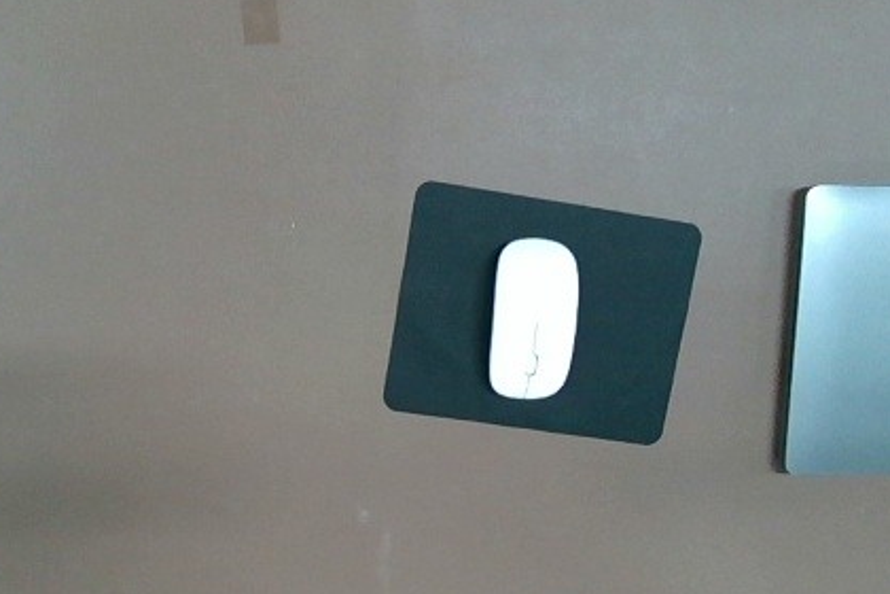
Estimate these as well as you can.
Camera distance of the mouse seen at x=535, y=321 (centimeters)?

Somewhere near 57.1 centimeters.

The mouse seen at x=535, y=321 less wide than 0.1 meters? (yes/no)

yes

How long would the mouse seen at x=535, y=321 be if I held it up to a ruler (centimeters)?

Around 11.4 centimeters, longest side.

